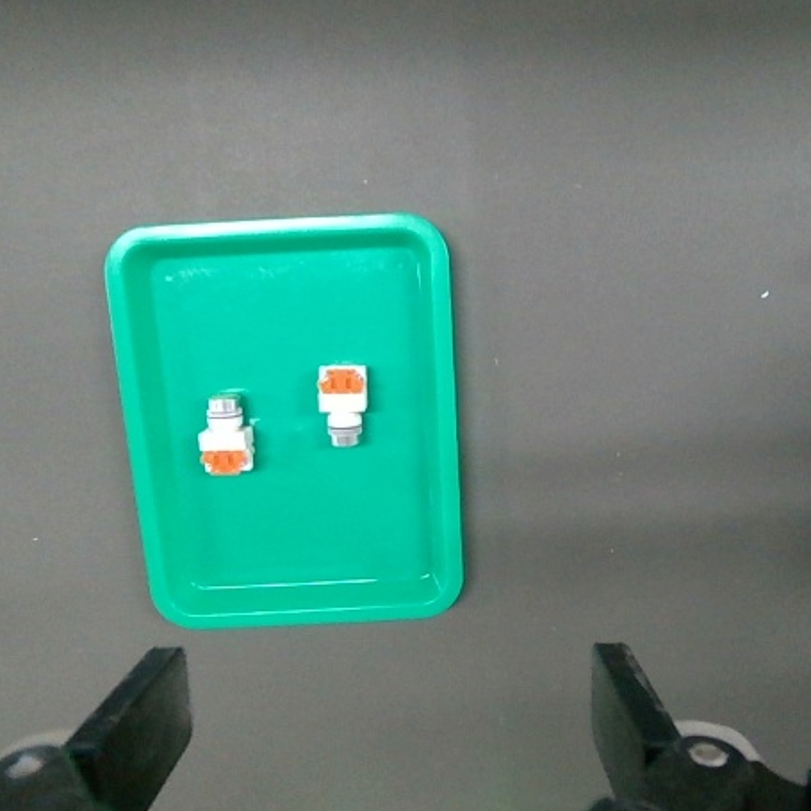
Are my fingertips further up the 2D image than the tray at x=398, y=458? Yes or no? no
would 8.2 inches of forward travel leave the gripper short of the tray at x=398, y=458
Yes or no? yes
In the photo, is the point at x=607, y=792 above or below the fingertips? below
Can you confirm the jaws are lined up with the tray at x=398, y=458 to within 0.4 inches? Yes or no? no
